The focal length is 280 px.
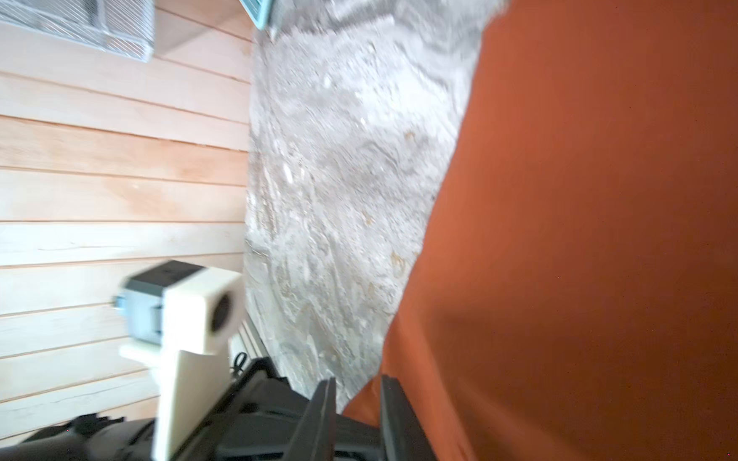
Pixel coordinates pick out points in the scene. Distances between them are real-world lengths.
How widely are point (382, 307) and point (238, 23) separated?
1.703ft

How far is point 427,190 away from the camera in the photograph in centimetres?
16.2

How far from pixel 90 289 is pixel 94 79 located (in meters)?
0.31

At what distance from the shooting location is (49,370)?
45.6cm

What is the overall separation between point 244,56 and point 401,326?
1.716ft

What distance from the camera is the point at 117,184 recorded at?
1.454ft

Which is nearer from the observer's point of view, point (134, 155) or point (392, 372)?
point (392, 372)

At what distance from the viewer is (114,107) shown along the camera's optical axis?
419 mm

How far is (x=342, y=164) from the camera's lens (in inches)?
9.34

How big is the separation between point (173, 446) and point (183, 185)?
474 mm

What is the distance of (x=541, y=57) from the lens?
0.350 feet

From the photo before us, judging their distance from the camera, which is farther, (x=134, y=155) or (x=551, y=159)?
(x=134, y=155)

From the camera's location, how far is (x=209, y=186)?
0.52 meters

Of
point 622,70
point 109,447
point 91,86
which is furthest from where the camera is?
point 91,86

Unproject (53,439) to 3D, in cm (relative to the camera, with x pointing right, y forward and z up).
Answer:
(-15.5, 13.4, -9.7)

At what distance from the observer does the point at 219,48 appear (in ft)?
1.54

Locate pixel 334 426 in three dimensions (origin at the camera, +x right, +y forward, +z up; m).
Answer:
(-0.009, 0.073, -0.048)

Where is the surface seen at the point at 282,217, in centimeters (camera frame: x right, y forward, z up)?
(-11.0, 35.6, 1.5)

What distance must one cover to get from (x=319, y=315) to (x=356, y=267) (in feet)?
0.28

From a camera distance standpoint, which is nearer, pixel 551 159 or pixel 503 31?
pixel 551 159

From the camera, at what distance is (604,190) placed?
0.286ft

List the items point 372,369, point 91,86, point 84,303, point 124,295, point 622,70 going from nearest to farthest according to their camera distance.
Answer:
point 622,70
point 124,295
point 372,369
point 91,86
point 84,303

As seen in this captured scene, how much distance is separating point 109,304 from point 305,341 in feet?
1.36
